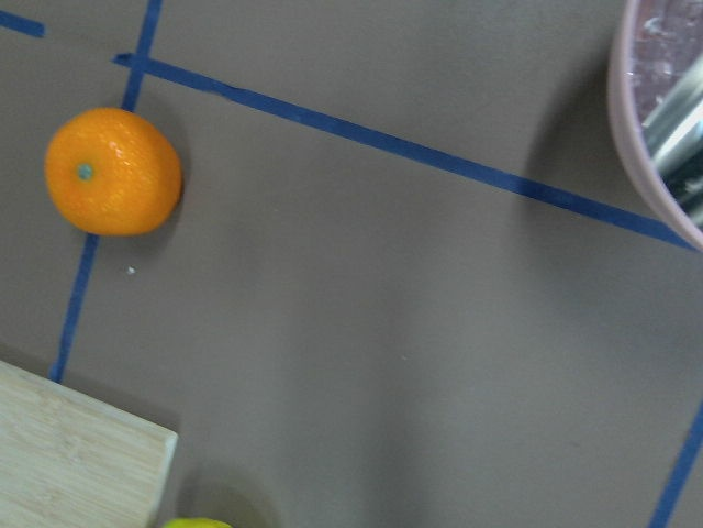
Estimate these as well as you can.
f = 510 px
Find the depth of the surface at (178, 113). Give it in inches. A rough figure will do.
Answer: About 13 in
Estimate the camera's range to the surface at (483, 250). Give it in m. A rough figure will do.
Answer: About 0.31 m
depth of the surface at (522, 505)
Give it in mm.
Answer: About 324 mm
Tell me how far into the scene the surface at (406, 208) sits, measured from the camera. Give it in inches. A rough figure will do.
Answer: About 12 in
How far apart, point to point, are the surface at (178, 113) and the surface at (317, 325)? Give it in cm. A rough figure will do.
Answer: About 17 cm
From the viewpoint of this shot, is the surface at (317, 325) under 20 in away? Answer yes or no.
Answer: Yes
